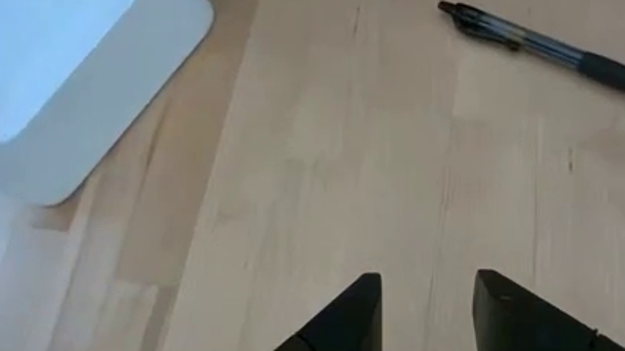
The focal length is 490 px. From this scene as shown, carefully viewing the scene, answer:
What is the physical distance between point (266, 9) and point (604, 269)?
260 millimetres

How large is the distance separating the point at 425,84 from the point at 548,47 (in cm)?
6.7

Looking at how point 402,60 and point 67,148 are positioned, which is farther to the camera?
point 67,148

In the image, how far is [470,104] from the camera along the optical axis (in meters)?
0.26

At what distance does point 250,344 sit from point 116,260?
0.11m

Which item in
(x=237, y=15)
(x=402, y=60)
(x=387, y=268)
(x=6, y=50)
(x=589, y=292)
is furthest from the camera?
(x=6, y=50)

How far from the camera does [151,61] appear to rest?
33.4 cm

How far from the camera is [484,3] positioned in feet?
0.92

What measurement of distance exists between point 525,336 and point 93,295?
28.8cm

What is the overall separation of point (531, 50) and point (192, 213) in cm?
21.2

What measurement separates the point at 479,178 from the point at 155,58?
0.22 metres

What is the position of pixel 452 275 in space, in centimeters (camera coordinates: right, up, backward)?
(6.7, -4.8, -22.7)

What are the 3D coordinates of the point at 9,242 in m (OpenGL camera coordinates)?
(-0.200, -0.046, -0.350)

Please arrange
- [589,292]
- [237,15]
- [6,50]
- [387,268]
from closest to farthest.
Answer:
1. [589,292]
2. [387,268]
3. [237,15]
4. [6,50]

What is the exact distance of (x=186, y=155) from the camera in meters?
0.32

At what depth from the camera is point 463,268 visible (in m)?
0.23

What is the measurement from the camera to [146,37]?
1.058 feet

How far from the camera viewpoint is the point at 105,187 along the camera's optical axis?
1.101 ft

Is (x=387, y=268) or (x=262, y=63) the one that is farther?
(x=262, y=63)

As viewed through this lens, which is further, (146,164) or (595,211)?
(146,164)

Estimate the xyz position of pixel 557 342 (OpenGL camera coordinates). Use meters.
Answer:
(0.036, -0.024, -0.067)

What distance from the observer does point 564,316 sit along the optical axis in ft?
0.25

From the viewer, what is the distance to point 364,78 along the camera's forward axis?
0.29 meters
